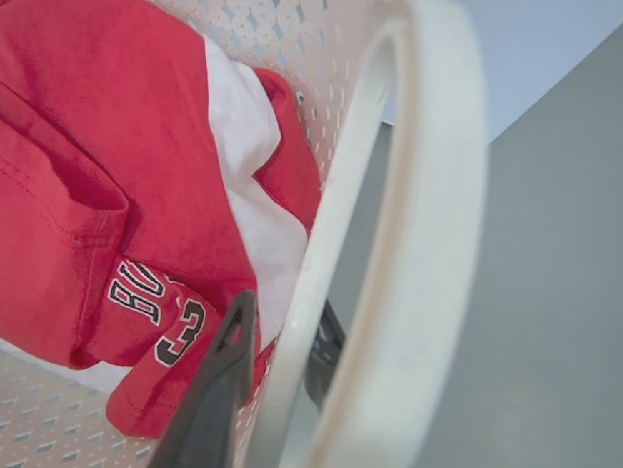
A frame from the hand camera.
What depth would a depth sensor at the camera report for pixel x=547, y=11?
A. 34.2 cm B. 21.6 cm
A

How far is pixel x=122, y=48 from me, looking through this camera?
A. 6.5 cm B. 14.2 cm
B

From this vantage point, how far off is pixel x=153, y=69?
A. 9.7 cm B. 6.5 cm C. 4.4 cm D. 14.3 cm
D

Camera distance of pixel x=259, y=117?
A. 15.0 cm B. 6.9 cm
A

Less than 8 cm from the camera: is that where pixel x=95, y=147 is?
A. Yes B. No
B

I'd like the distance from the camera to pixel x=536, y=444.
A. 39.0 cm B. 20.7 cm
A

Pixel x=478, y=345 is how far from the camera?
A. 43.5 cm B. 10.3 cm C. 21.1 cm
A

